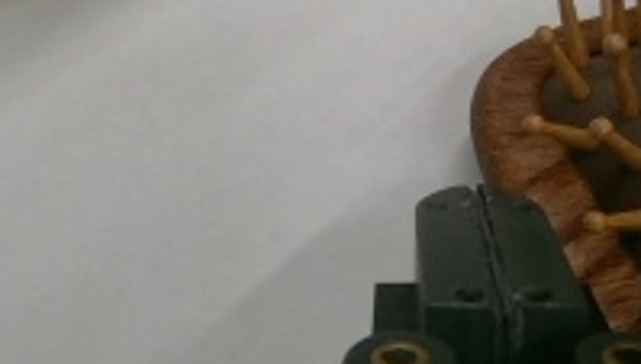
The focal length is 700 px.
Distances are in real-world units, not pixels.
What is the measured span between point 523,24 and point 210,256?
0.256ft

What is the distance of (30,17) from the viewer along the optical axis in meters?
0.144

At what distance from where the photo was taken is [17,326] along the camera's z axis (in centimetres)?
11.1

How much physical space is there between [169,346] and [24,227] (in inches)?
1.29

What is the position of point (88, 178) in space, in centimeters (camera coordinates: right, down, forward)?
(-3.9, 0.0, 12.5)

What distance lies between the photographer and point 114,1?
0.146 metres

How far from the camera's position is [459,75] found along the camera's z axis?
13.4 centimetres

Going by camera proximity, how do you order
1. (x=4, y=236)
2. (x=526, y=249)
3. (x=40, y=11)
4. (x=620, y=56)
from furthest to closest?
(x=40, y=11)
(x=4, y=236)
(x=620, y=56)
(x=526, y=249)

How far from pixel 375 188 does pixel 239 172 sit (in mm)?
24

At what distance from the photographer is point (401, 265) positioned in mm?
114

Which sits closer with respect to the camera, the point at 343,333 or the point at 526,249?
the point at 526,249

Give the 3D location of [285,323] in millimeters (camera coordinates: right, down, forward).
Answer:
(-5, 22, 110)

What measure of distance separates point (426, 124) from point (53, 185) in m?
0.066

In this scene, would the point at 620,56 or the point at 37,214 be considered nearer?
the point at 620,56

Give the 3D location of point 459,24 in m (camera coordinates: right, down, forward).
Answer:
(0.028, -0.032, 0.141)

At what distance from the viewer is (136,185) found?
12.4 centimetres

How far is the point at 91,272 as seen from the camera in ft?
0.379

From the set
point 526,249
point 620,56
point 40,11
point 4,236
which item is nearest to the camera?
point 526,249

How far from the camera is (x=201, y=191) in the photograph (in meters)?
0.123

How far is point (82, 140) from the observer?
0.129 m

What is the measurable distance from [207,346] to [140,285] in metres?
0.015

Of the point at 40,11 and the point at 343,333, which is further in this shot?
the point at 40,11
